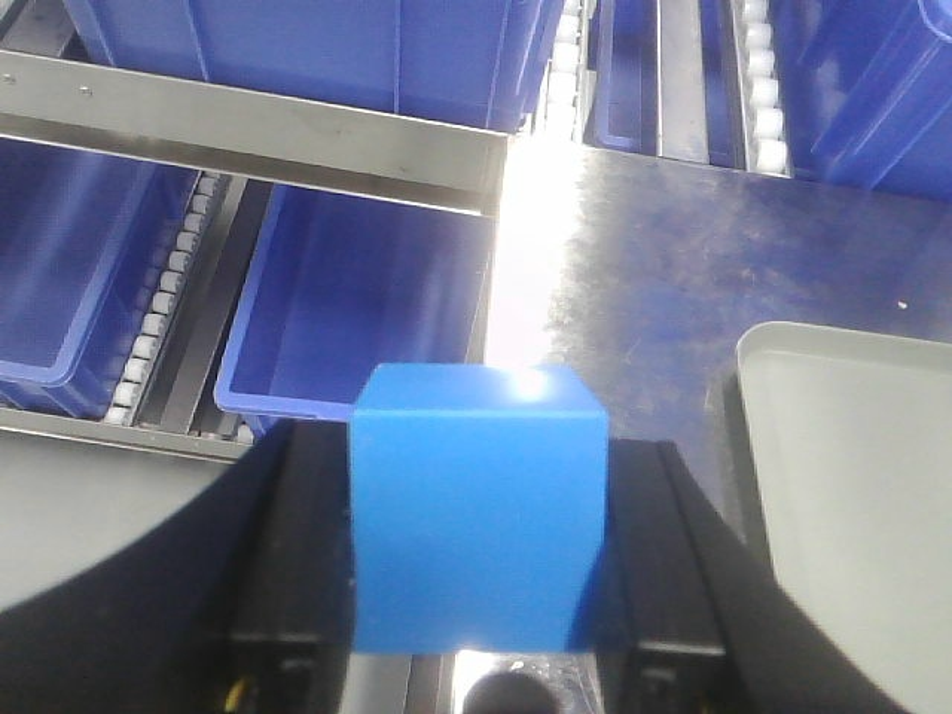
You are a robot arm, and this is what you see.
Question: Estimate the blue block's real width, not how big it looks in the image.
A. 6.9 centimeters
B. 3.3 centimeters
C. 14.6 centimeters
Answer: B

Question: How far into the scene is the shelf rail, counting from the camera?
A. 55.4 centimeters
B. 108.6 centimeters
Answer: A

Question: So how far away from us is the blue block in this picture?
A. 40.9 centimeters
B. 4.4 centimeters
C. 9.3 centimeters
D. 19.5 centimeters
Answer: C

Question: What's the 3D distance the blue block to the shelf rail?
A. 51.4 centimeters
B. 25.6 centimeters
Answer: A

